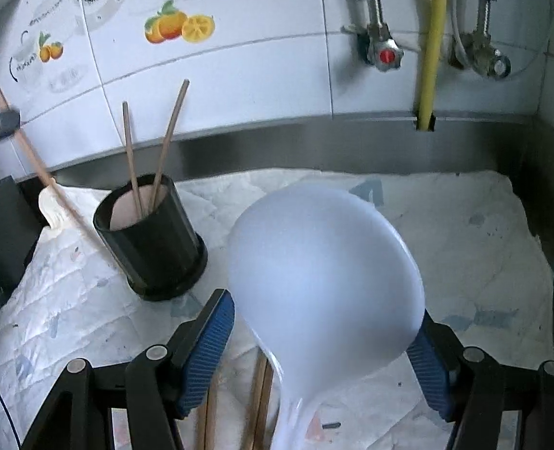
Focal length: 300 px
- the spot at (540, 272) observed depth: 21 cm
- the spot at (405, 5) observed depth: 25 cm
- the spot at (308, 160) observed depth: 38 cm
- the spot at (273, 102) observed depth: 36 cm
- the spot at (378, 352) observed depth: 9 cm
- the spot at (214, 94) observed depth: 36 cm
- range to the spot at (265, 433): 20 cm
